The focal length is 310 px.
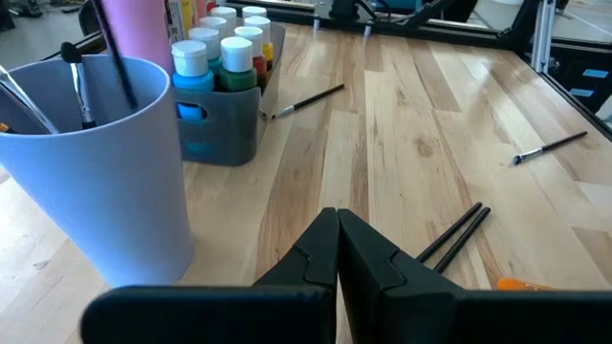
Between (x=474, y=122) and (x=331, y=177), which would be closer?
(x=331, y=177)

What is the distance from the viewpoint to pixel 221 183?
0.924 ft

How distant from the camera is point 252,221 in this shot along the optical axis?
0.25 metres

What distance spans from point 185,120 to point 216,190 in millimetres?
66

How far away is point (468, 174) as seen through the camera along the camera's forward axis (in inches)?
12.64

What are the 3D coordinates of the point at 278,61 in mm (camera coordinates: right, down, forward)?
(-34, -132, 362)

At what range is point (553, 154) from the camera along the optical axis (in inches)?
14.23

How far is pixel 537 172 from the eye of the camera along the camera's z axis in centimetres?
33.2

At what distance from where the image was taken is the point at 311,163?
313 millimetres

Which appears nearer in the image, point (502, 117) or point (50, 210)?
point (50, 210)

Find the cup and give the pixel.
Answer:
(96,162)

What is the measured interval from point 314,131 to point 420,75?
10.36 inches

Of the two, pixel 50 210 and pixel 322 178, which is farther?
pixel 322 178

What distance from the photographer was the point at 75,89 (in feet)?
0.52

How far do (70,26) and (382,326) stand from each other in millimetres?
4120

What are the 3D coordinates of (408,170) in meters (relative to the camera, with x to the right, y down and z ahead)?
(0.104, -0.004, 0.318)

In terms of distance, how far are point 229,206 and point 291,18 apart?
0.55m

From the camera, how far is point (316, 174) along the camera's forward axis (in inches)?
11.91
